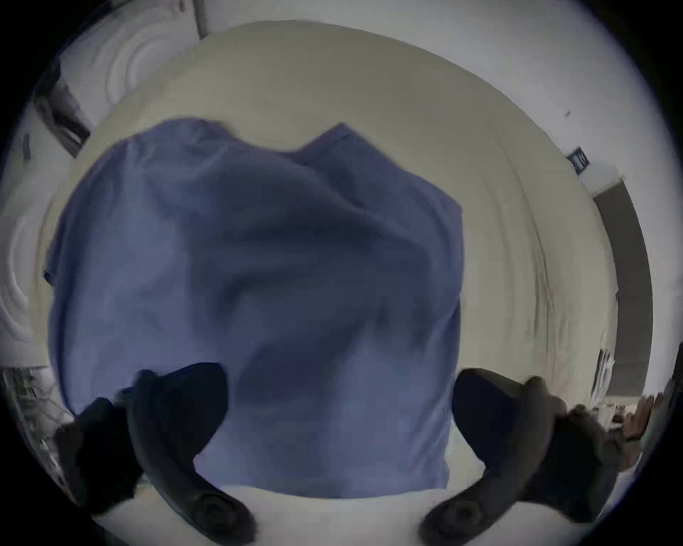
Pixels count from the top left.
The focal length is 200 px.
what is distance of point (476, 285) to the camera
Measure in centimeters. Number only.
14.6

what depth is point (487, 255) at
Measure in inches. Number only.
5.9

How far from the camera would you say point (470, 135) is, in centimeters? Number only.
18.6

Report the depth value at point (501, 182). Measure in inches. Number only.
6.9

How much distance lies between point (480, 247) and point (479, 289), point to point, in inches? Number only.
1.5

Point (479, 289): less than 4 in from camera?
no

